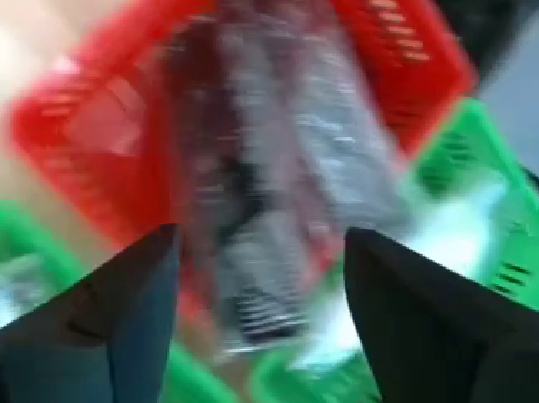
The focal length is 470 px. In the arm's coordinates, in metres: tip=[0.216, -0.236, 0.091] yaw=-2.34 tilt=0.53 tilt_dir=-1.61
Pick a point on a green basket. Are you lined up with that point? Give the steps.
Green basket: at (196, 395)
Spot straight below the gripper: (148, 200)
Gap right in the image ≈ 0.005 m
Gap up in the image ≈ -0.064 m
Image right, in the arm's axes = (cos(yaw), sin(yaw)) = (cos(-2.34), sin(-2.34)) = (-0.696, -0.718)
Image up, in the arm's axes = (-sin(yaw), cos(yaw)) = (0.718, -0.696)
Move = gap right · image right + gap up · image up = 0.005 · (-0.696, -0.718) + (-0.064) · (0.718, -0.696) = (-0.049, 0.041) m
New position = tip + move = (0.216, -0.236) + (-0.049, 0.041) = (0.167, -0.195) m
Distance to move = √((-0.049)² + 0.041²) = 0.064 m
Lined up (within 0.02 m)? 0.064 ≥ 0.02, so no
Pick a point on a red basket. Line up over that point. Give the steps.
Red basket: at (107, 179)
Spot straight below the gripper: (148, 200)
Gap right in the image ≈ -0.018 m
Gap up in the image ≈ 0.009 m
Image right, in the arm's axes = (cos(yaw), sin(yaw)) = (cos(-2.34), sin(-2.34)) = (-0.696, -0.718)
Image up, in the arm's axes = (-sin(yaw), cos(yaw)) = (0.718, -0.696)
Move = gap right · image right + gap up · image up = -0.018 · (-0.696, -0.718) + 0.009 · (0.718, -0.696) = (0.019, 0.007) m
New position = tip + move = (0.216, -0.236) + (0.019, 0.007) = (0.235, -0.229) m
Distance to move = √(0.019² + 0.007²) = 0.02025 m
Lined up before moving (within 0.02 m)? 0.02025 ≥ 0.02, so no
